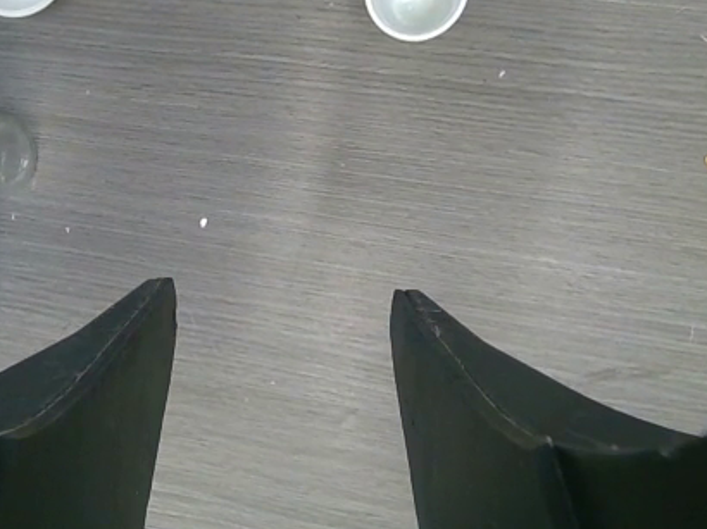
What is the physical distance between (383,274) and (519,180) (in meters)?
0.085

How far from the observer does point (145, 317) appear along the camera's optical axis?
0.118 m

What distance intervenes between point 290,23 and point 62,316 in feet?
0.690

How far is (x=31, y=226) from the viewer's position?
0.371m

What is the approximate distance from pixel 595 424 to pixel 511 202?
0.929ft

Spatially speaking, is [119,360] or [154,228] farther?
[154,228]

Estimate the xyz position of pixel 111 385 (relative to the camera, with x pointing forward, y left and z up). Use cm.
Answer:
(9.6, 3.5, -1.8)

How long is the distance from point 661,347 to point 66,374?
13.13 inches

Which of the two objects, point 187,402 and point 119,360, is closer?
point 119,360

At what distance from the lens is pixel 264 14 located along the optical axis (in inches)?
13.37

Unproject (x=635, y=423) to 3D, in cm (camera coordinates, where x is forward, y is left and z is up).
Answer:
(8.0, -3.1, -1.8)

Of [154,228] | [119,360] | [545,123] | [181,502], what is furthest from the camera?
[181,502]

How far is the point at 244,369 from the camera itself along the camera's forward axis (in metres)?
0.378

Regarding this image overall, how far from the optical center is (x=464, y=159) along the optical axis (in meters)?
0.347

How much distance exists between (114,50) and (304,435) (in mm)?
236

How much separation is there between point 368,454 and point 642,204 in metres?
0.194

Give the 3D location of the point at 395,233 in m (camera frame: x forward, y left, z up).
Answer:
(0.357, -0.021, 0.017)

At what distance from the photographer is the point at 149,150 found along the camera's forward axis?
14.09 inches

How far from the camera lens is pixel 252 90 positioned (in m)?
0.348

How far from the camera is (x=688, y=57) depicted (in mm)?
331

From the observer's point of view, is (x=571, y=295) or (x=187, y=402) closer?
(x=571, y=295)

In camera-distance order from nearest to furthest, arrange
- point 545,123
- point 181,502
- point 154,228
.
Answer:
point 545,123
point 154,228
point 181,502

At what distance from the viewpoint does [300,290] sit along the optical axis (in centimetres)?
36.7
